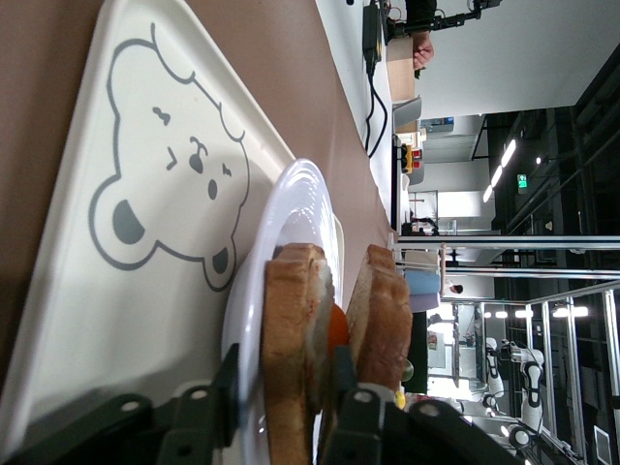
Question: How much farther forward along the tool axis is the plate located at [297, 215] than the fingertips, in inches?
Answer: approx. 2.7 in

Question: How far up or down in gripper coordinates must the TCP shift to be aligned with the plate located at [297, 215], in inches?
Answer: 2.7 in up

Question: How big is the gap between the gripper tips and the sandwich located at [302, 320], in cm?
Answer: approx. 3.0 cm

